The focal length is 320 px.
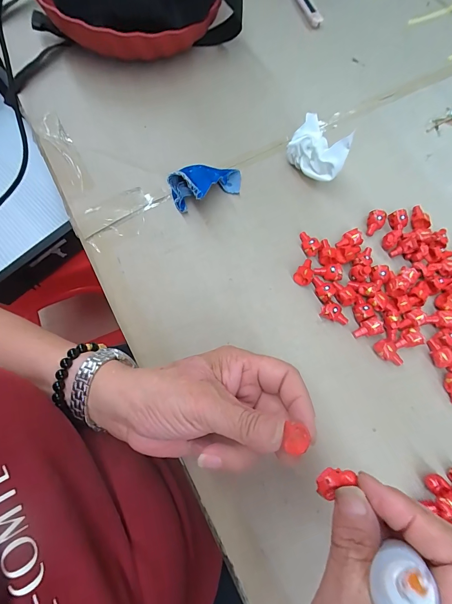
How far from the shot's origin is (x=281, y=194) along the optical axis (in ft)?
1.09

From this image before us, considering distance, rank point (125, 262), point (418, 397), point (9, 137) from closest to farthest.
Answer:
point (418, 397) → point (125, 262) → point (9, 137)

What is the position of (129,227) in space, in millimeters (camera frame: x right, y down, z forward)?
(-100, -78, 329)

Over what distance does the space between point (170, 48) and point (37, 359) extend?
381 millimetres

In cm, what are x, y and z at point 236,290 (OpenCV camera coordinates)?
(1.0, -1.1, 30.6)

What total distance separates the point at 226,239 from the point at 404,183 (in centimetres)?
20.1

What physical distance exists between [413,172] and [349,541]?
0.35 meters

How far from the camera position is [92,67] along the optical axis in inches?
15.45

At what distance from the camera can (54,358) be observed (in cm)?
24.3

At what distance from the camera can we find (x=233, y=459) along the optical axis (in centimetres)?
19.1

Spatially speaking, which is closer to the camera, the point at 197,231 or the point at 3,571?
the point at 3,571

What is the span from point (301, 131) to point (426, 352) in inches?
9.68

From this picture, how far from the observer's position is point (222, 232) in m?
0.32

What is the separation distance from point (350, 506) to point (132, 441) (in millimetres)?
136

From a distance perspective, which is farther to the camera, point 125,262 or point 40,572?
point 125,262

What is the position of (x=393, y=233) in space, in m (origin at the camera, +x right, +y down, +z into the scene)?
(0.163, -0.067, 0.309)

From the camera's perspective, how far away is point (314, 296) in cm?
30.3

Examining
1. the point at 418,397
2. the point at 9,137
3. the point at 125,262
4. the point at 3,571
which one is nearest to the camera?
the point at 3,571

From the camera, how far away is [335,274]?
0.30 meters

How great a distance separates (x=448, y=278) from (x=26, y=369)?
0.37m

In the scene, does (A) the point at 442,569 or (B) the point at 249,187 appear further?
(B) the point at 249,187

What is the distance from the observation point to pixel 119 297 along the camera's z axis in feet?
1.02

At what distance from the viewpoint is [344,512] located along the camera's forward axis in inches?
5.81
